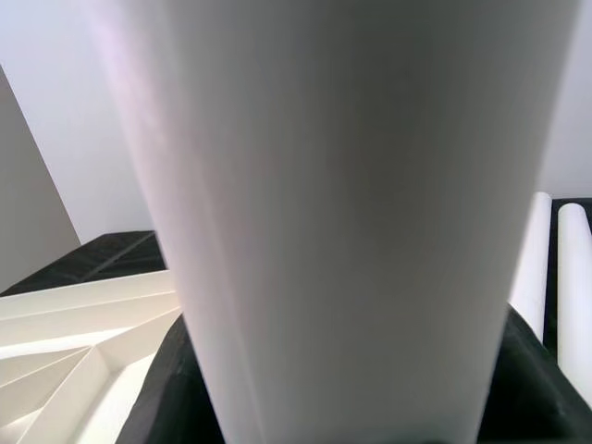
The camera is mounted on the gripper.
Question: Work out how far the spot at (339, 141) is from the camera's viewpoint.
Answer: Approx. 3.9 centimeters

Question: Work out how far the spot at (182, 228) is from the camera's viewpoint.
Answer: Approx. 4.8 centimeters

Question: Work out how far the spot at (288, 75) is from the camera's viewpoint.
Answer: Approx. 3.7 centimeters

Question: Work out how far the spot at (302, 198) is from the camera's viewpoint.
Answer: Approx. 4.2 centimeters

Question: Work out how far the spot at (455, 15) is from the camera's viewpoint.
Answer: Approx. 3.6 centimeters

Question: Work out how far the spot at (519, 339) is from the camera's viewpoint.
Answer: Approx. 6.4 centimeters

